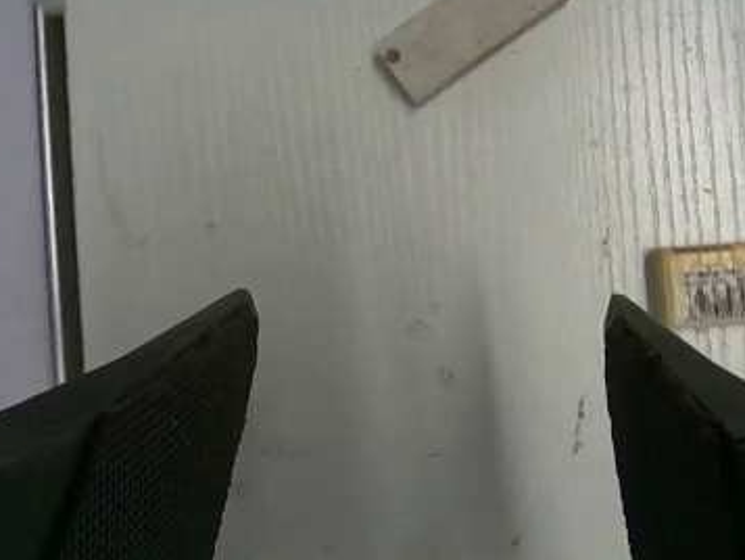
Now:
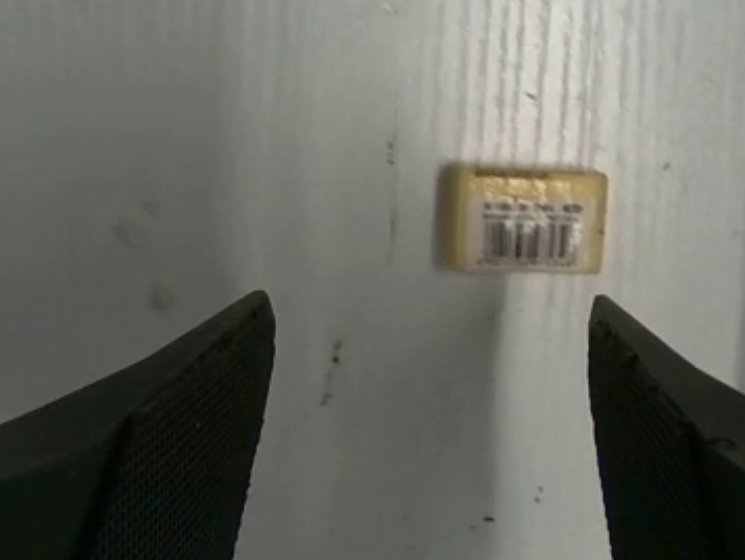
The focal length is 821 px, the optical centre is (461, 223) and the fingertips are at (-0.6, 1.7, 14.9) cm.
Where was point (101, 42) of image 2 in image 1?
[391, 193]
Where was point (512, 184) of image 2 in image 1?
[704, 257]
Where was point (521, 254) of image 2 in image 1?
[719, 310]
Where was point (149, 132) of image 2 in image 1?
[427, 253]
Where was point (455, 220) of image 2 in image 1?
[663, 290]
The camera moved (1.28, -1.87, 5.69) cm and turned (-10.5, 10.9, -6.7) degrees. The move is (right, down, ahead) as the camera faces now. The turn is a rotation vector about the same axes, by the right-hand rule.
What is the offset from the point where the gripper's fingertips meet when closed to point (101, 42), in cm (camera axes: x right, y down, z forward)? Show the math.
Same point in image 1: (391, 193)
Lens distortion: small
Without the rotation = (391, 193) rotated by (10.5, -10.9, 6.7) degrees = (239, 18)
Disparity in x = 239 - 101 = 138 px
Pixels from centre = 239 - 461 = -222 px
Depth = (focal length * move right - pixels from centre * move ahead) / disparity = (821 * 1.28 - (-222) * 5.69) / 138 = (1050.88 - (-1263.18)) / 138 = 2314.06 / 138 = 16.8 cm
Right of the camera = (x - centre x) * depth / focal length = (101 - 461) * 16.8 / 821 = -7.4 cm
Down from the camera = (y - centre y) * depth / focal length = (42 - 223) * 16.8 / 821 = -3.7 cm
From the fingertips = (right, down, depth) - fingertips = (-7.4, -3.7, 16.8) - (-0.6, 1.7, 14.9) = (-6.8, -5.4, 1.9) cm
Between the fingers? no
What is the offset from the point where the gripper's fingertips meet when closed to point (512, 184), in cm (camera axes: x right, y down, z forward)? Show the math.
Same point in image 1: (704, 257)
Lens distortion: small
Without the rotation = (704, 257) rotated by (10.5, -10.9, 6.7) degrees = (546, 126)
Disparity in y = 126 - 184 = -58 px
Pixels from centre = 126 - 223 = -97 px
Depth = (focal length * move down - pixels from centre * move ahead) / disparity = (821 * (-1.87) - (-97) * 5.69) / (-58) = (-1535.27 - (-551.93)) / (-58) = -983.34 / (-58) = 17.0 cm
Right of the camera = (x - centre x) * depth / focal length = (512 - 461) * 17.0 / 821 = 1.1 cm
Down from the camera = (y - centre y) * depth / focal length = (184 - 223) * 17.0 / 821 = -0.8 cm
From the fingertips = (right, down, depth) - fingertips = (1.1, -0.8, 17.0) - (-0.6, 1.7, 14.9) = (1.7, -2.5, 2.1) cm
Between the fingers? no
